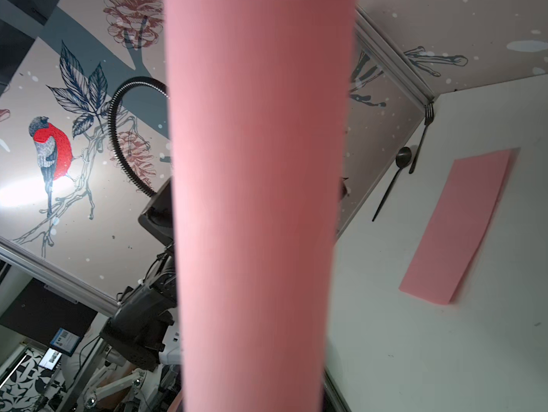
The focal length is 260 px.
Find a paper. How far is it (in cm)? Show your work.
Pixel: (459, 220)
Opposite edges: (424, 299), (488, 153)
Span in pixels = sqrt((488 - 424)**2 + (299 - 153)**2) = 159 px
Real span ~ 30.1 cm
Distance = focal length * real span / span in pixels = 260 * 30.1 / 159 = 49.2 cm
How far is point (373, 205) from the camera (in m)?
0.712
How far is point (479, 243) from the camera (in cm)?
44.2
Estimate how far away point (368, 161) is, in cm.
81.9
